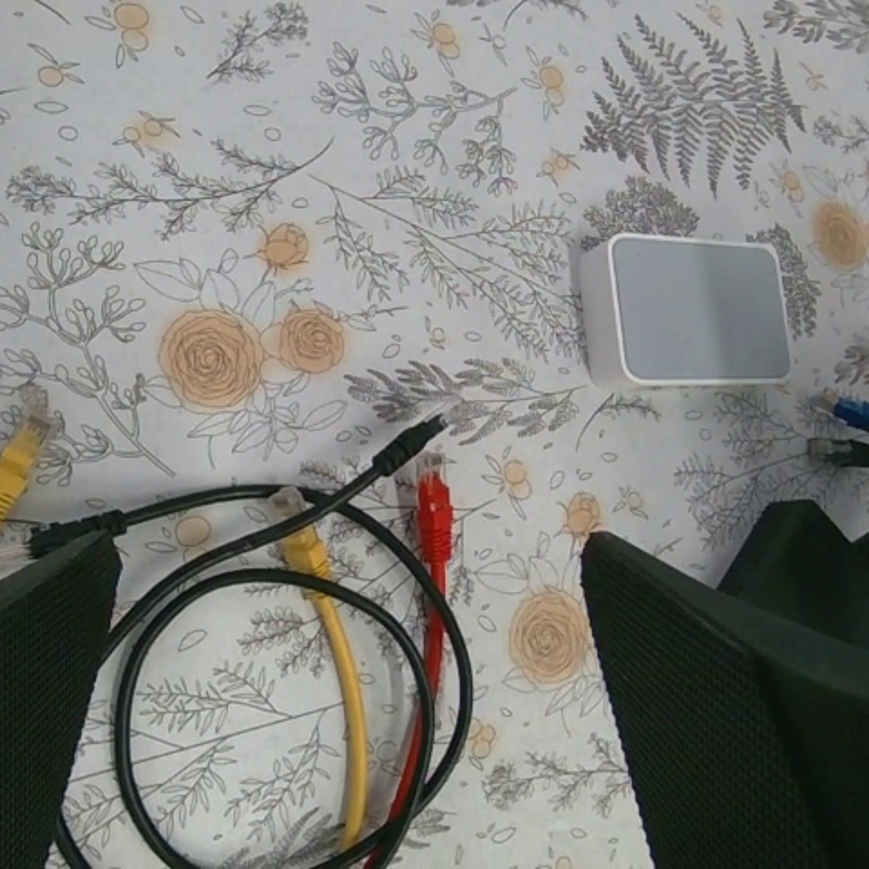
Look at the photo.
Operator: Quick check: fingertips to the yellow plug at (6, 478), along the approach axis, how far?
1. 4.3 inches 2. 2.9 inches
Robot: 2.
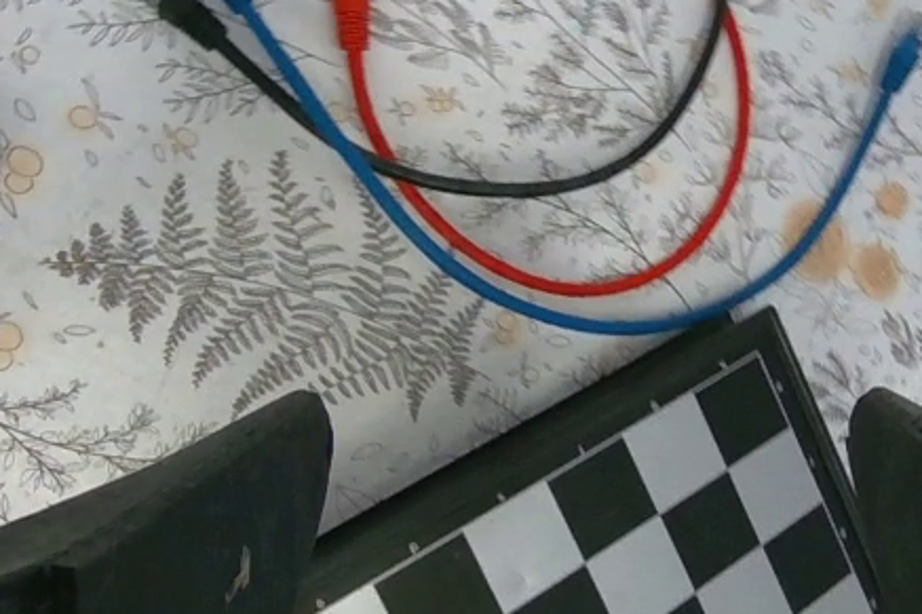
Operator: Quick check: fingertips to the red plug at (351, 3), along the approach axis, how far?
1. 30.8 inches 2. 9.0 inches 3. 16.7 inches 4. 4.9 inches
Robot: 2.
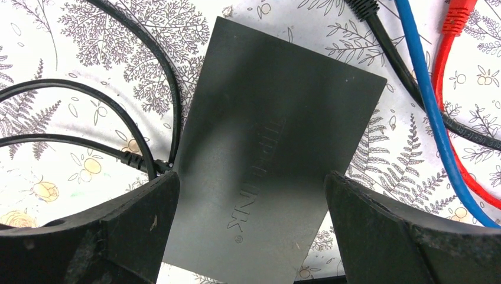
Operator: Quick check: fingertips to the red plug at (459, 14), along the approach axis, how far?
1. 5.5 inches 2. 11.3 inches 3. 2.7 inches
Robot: 3.
